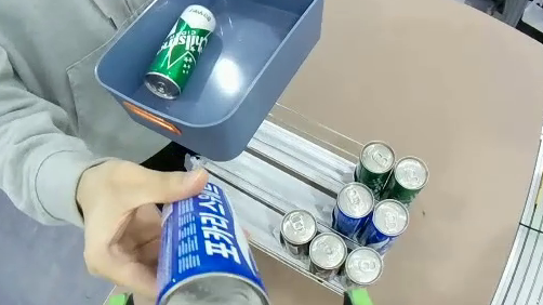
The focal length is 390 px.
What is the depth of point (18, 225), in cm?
177.1
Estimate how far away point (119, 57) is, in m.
0.45
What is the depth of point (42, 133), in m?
0.37
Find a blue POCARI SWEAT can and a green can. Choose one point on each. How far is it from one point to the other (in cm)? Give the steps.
Blue POCARI SWEAT can: at (207, 278), depth ≈ 17.8 cm
Green can: at (180, 51), depth ≈ 47.5 cm
Gap across the image ≈ 21.7 cm
Depth gap = 47.5 − 17.8 = 29.7 cm
Total distance = √(gap across the image² + depth gap²) = √(21.7² + 29.7²) = 36.8 cm
